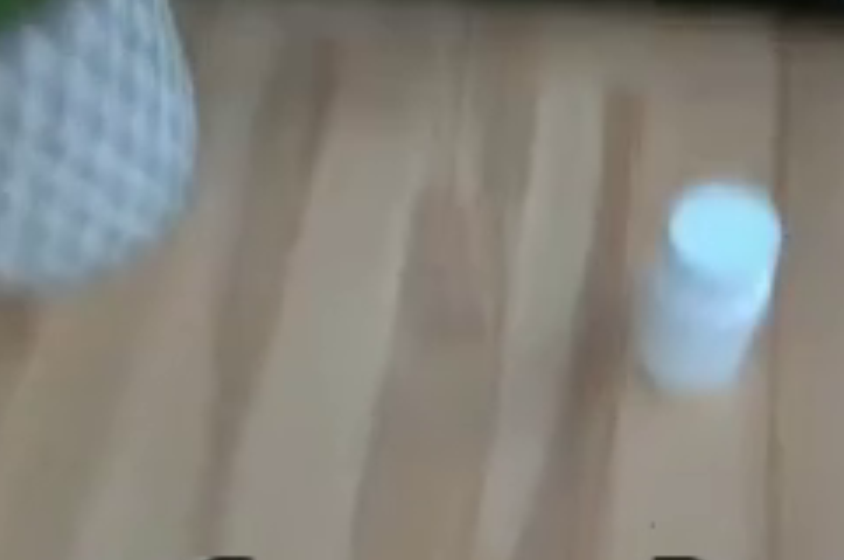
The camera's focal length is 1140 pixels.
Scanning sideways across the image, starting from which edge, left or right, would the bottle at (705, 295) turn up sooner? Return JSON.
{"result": "right"}
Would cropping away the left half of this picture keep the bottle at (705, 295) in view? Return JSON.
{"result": "yes"}
